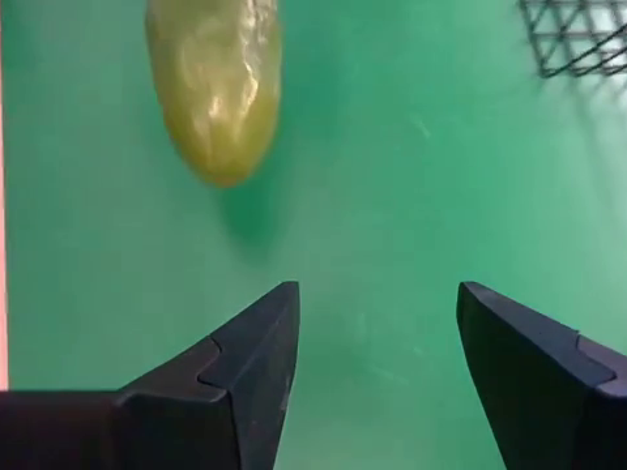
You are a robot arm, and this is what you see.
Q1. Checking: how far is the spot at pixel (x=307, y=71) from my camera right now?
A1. 10.3 inches

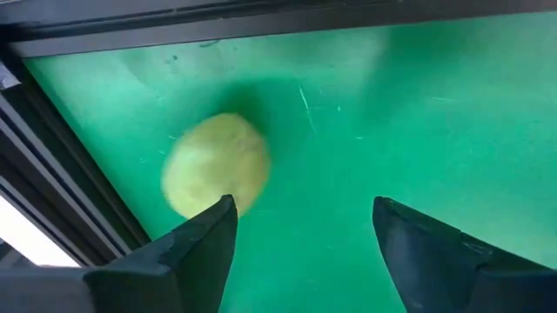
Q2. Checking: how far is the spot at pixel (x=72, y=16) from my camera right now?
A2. 4.2 inches

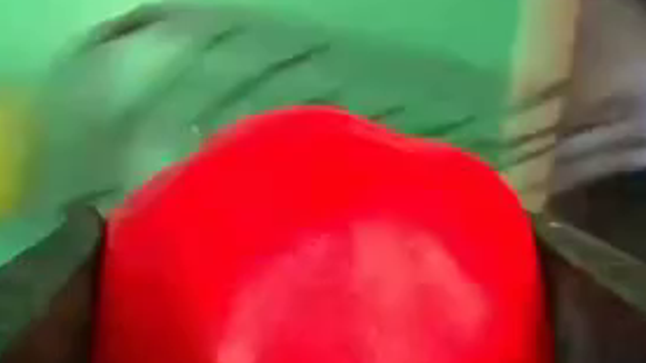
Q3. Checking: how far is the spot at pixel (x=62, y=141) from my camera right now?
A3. 11.8 inches

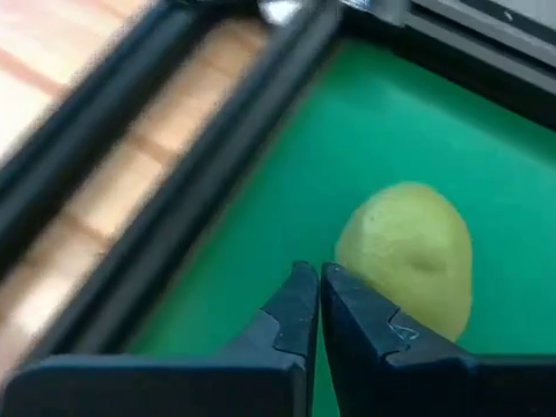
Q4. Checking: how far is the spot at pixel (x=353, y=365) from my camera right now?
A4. 2.8 inches

